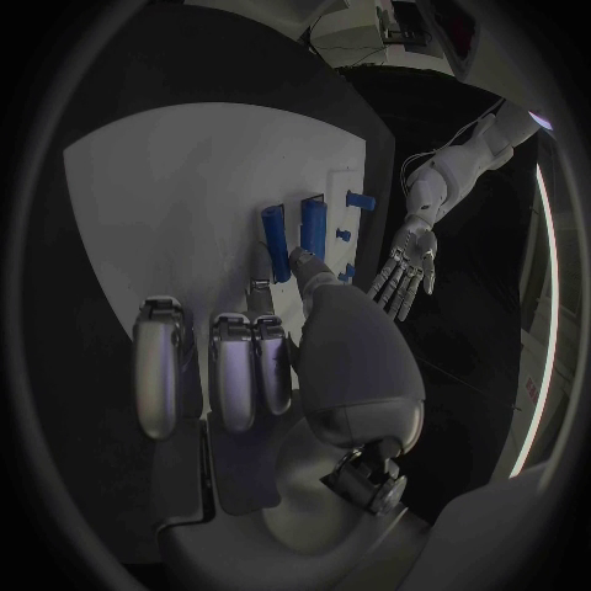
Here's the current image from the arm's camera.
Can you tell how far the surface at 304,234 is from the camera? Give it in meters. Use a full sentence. The surface at 304,234 has a depth from the camera of 0.157 m.
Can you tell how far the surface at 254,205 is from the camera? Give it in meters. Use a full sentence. The surface at 254,205 has a depth from the camera of 0.126 m.
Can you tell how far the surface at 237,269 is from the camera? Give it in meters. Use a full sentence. The surface at 237,269 has a depth from the camera of 0.132 m.
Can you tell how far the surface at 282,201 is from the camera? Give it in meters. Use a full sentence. The surface at 282,201 has a depth from the camera of 0.148 m.
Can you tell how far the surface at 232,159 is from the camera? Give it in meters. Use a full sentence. The surface at 232,159 has a depth from the camera of 0.099 m.
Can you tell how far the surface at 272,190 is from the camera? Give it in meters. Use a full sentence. The surface at 272,190 has a depth from the camera of 0.136 m.
